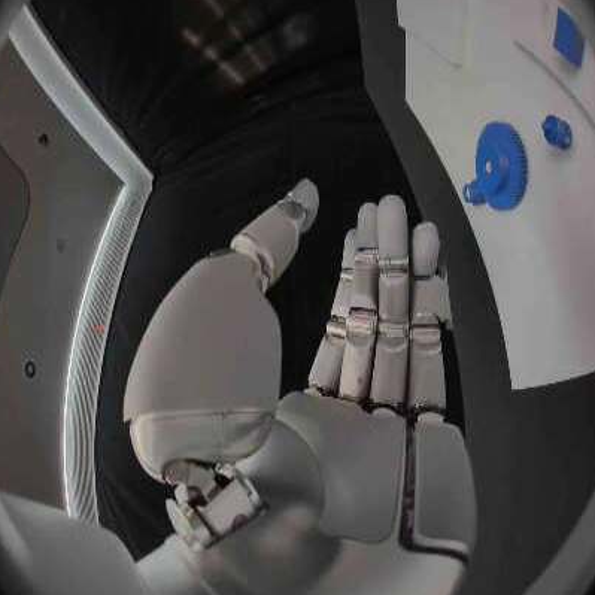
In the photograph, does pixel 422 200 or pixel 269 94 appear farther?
pixel 269 94

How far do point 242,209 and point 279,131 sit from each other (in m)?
0.410

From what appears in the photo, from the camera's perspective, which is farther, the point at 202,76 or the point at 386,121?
the point at 202,76

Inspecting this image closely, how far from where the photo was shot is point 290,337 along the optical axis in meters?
0.632

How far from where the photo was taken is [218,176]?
0.987 metres

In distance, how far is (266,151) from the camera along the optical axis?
2.974ft

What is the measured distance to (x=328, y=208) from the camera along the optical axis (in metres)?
0.719

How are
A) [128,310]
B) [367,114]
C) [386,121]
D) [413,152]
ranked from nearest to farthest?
[413,152]
[386,121]
[367,114]
[128,310]

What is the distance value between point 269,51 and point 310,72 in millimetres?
261

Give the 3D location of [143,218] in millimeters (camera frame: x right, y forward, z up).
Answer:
(-1146, 1188, 447)

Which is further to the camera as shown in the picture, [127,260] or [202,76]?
[127,260]

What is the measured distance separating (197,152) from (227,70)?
497 mm

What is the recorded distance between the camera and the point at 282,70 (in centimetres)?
85.4

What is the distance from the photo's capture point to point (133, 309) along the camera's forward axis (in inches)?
38.75

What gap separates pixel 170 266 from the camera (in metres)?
0.940

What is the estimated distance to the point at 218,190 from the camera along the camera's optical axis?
95.7cm

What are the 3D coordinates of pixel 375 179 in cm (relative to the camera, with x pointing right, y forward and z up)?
(29.9, 68.3, 35.8)

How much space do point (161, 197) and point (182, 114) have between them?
19.46 inches

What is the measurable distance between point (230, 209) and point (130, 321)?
834 millimetres

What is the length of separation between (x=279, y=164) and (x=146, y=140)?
3.867ft

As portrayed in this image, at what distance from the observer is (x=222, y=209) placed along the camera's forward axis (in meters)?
0.907

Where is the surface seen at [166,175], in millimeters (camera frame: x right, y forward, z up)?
(-1015, 1232, 732)

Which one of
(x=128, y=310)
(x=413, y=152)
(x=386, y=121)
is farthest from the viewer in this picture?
(x=128, y=310)
